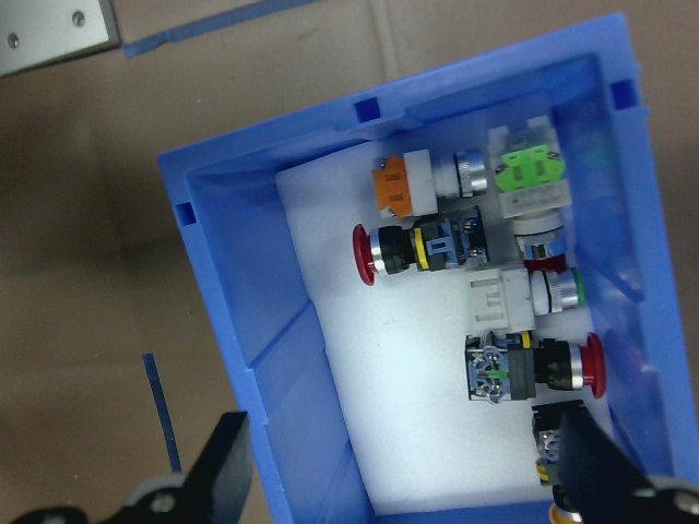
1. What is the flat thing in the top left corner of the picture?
It is a silver metal plate with screws or bolts in it.
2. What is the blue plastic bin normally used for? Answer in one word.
Storage
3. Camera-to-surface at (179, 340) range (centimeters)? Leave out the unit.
40.0
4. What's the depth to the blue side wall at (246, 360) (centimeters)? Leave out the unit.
24.7
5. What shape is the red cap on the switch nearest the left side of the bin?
It is round and flared, like a mushroom head.
